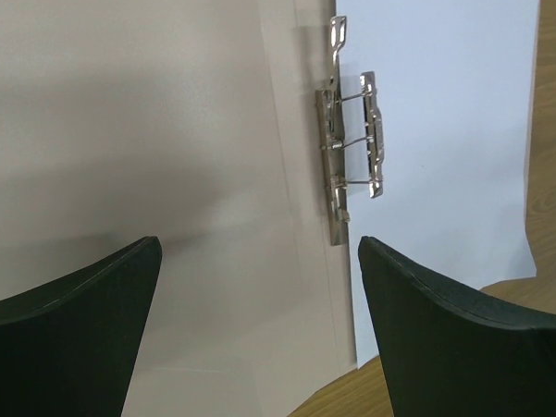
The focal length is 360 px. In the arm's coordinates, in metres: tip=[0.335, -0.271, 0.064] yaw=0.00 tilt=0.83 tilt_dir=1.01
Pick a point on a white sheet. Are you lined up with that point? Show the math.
White sheet: pixel (447, 42)
Where the gripper would land if lowered vertically: (216, 220)
Gap right in the image: about 0.168 m
Gap up in the image: about 0.105 m
Image right, in the arm's axes = (cos(yaw), sin(yaw)) = (cos(0.00), sin(0.00)) = (1.000, 0.000)
Image up, in the arm's axes = (-sin(yaw), cos(yaw)) = (0.000, 1.000)
Move = gap right * image right + gap up * image up = 0.168 * (1.000, 0.000) + 0.105 * (0.000, 1.000) = (0.168, 0.105) m
New position = tip + move = (0.335, -0.271) + (0.168, 0.105) = (0.503, -0.166) m
Distance to move = sqrt(0.168^2 + 0.105^2) = 0.198 m
Lined up (within 0.02 m)? 0.198 >= 0.02, so no
